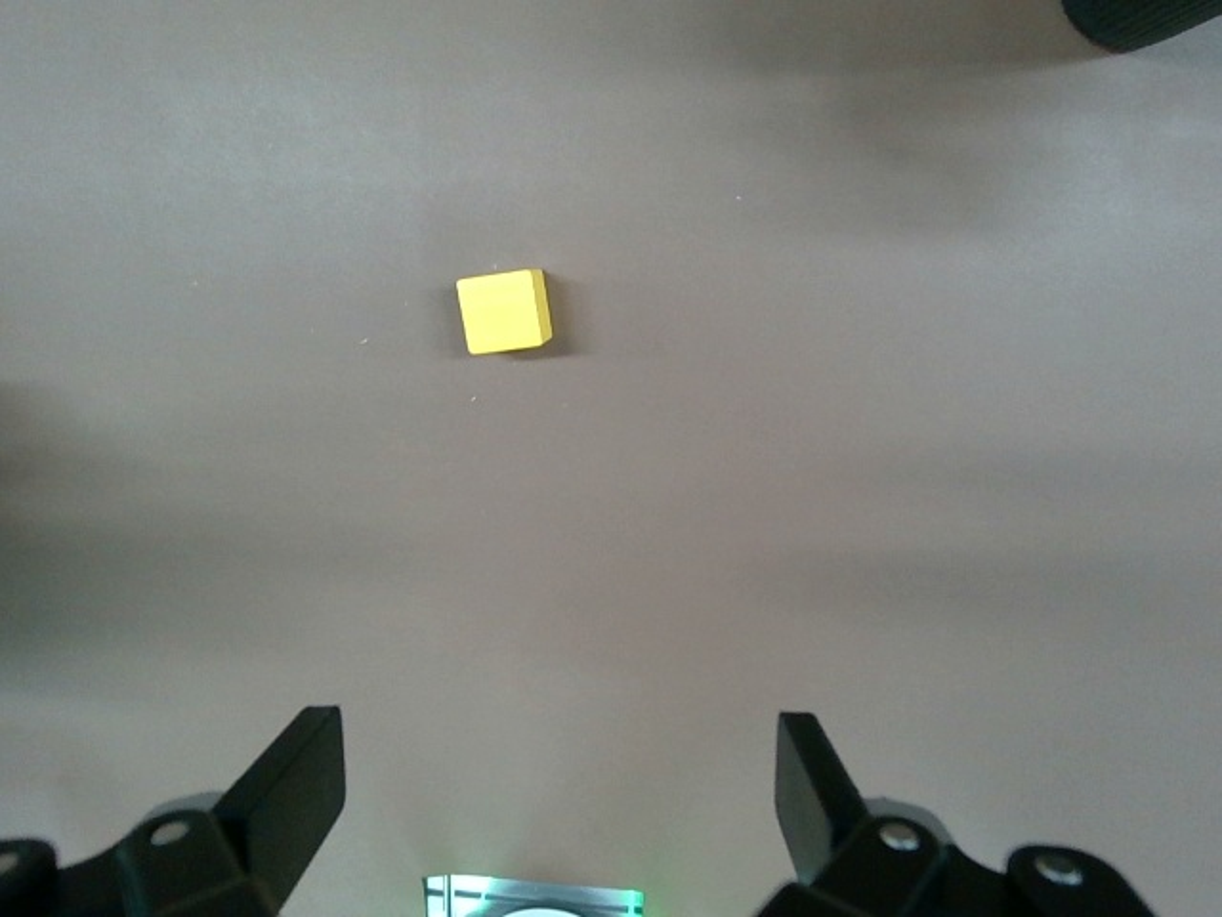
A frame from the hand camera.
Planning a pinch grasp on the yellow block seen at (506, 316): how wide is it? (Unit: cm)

5.4

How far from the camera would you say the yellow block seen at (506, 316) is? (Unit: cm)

47.6

